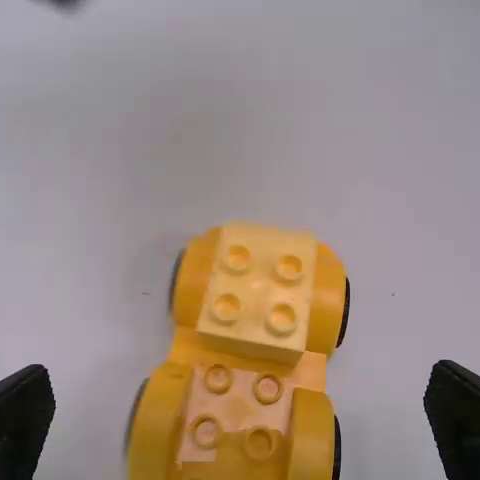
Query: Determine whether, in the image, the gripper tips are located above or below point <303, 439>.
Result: above
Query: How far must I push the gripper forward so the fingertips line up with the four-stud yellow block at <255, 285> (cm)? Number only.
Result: 3.3
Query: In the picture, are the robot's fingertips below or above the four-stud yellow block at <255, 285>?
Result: below
